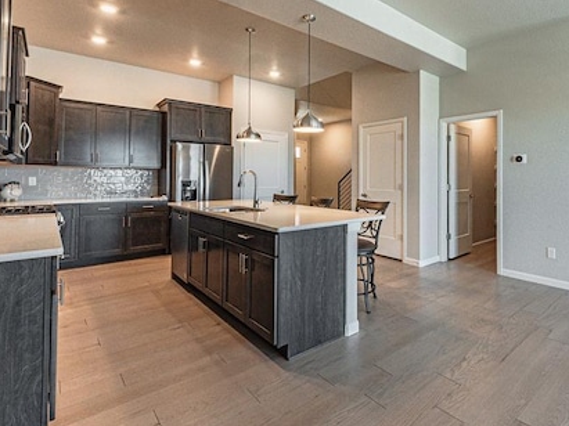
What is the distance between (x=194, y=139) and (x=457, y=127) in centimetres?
409

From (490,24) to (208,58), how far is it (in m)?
3.78

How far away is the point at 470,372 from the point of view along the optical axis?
6.89ft

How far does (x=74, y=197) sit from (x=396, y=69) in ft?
16.3

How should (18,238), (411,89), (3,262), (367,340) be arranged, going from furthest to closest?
(411,89) > (367,340) > (18,238) > (3,262)

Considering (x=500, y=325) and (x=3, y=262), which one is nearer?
(x=3, y=262)

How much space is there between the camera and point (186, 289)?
3.96 m

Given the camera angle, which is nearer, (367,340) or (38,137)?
(367,340)

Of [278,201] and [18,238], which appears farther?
[278,201]

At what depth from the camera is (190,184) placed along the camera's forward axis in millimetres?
5619

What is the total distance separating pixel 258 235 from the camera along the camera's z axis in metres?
2.48

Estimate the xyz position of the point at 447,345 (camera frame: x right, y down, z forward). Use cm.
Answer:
(118, 94, 244)

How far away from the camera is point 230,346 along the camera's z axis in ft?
8.73

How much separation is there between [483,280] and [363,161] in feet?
7.85

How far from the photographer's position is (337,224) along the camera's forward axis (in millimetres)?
2520

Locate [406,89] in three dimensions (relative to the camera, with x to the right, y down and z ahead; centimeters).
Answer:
(170, -172, 450)

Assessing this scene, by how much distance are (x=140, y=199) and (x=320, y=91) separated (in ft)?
12.9

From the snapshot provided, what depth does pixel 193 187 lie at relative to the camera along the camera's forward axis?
563 cm

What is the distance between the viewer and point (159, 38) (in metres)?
4.45

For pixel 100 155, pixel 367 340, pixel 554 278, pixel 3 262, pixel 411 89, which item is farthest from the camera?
pixel 100 155

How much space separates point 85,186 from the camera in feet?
18.5

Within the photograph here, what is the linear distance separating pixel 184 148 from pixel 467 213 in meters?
4.54

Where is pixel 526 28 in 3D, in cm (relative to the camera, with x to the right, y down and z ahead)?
(273, -208, 339)
